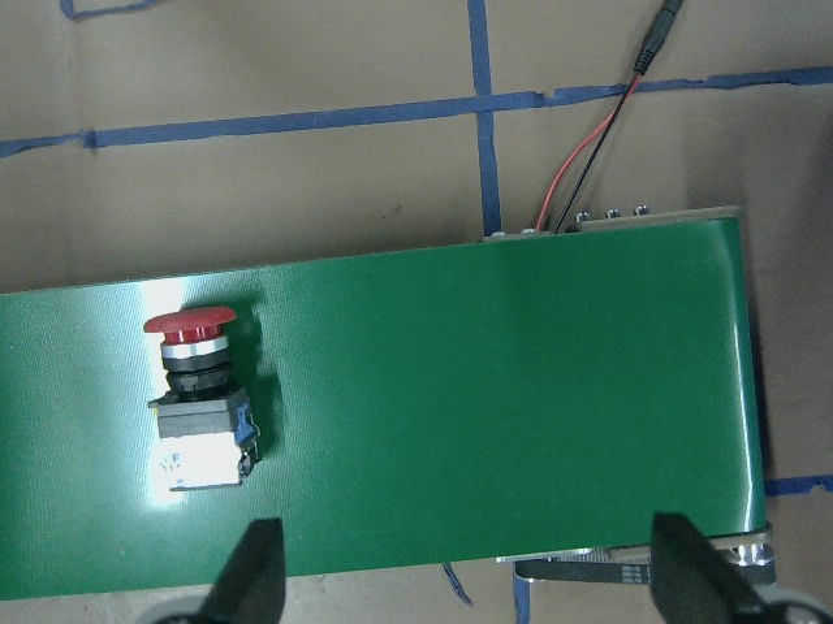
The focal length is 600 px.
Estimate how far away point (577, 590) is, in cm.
35.9
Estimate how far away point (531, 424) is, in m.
0.289
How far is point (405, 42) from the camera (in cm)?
35.2
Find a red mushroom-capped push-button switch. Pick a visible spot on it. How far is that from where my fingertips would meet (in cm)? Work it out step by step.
Where the fingertips would meet: pixel (464, 531), depth ≈ 16.0 cm
Red mushroom-capped push-button switch: pixel (198, 324), depth ≈ 27.2 cm
Forward = object depth - fingertip depth = 27.2 - 16.0 = 11.2 cm
Right of the fingertips ≈ -11.1 cm
Down from the fingertips ≈ -5.3 cm
Total distance = √(forward² + right² + down²) = √(11.2² + (-11.1)² + (-5.3)²) = 16.6 cm
